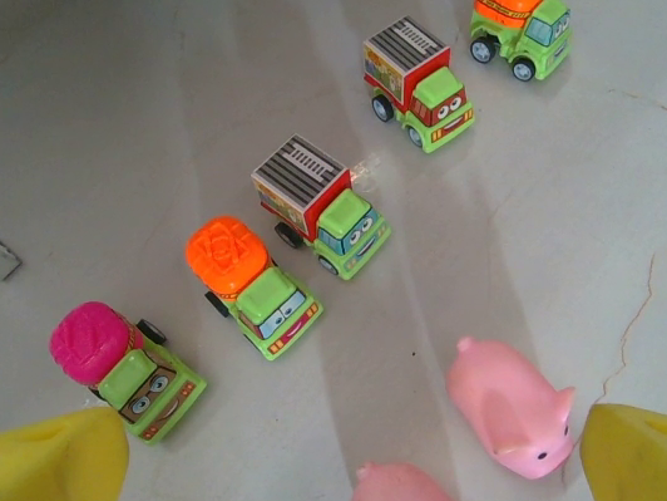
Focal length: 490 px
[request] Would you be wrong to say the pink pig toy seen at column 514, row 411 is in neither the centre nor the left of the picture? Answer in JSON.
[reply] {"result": "no"}
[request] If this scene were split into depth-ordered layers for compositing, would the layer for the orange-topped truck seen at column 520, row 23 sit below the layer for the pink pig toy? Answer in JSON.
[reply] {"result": "yes"}
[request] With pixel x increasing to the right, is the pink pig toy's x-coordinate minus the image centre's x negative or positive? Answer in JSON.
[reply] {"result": "positive"}
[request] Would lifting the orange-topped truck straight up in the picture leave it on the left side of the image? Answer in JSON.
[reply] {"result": "no"}
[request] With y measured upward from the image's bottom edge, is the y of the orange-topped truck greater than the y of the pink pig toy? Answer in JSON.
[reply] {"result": "yes"}
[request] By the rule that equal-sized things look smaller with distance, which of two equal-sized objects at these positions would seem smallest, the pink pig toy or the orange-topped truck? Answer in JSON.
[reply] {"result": "the orange-topped truck"}
